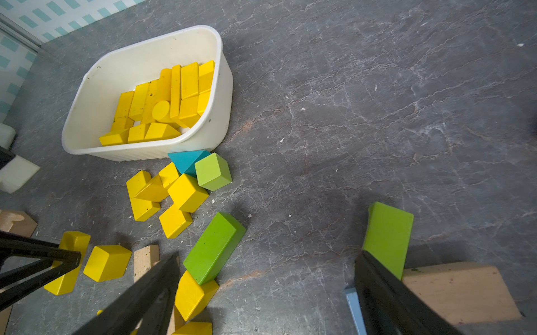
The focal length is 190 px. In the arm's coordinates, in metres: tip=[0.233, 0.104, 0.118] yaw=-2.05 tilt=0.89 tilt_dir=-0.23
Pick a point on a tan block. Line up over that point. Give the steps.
Tan block: pixel (459, 292)
Going straight down, the gripper lands at: (296, 257)
Offset right in the image ≈ 0.116 m
Offset up in the image ≈ -0.017 m
Image right, in the arm's axes = (cos(yaw), sin(yaw)) = (cos(-2.05), sin(-2.05)) = (-0.461, -0.887)
Image up, in the arm's axes = (-sin(yaw), cos(yaw)) = (0.887, -0.461)
Move = offset right × image right + offset up × image up = 0.116 × (-0.461, -0.887) + (-0.017) × (0.887, -0.461) = (-0.069, -0.095) m
Goal = tip + move = (0.233, 0.104) + (-0.069, -0.095) = (0.164, 0.009) m
Distance to move = √((-0.069)² + (-0.095)²) = 0.117 m
Lined up to begin with (within 0.02 m)? 0.117 ≥ 0.02, so no
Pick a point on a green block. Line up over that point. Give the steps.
Green block: pixel (388, 234)
Going straight down, the gripper lands at: (296, 257)
Offset right in the image ≈ 0.079 m
Offset up in the image ≈ 0.019 m
Image right, in the arm's axes = (cos(yaw), sin(yaw)) = (cos(-2.05), sin(-2.05)) = (-0.461, -0.887)
Image up, in the arm's axes = (-sin(yaw), cos(yaw)) = (0.887, -0.461)
Move = offset right × image right + offset up × image up = 0.079 × (-0.461, -0.887) + 0.019 × (0.887, -0.461) = (-0.020, -0.079) m
Goal = tip + move = (0.233, 0.104) + (-0.020, -0.079) = (0.213, 0.025) m
Distance to move = √((-0.020)² + (-0.079)²) = 0.081 m
Lined up to begin with (within 0.02 m)? 0.081 ≥ 0.02, so no
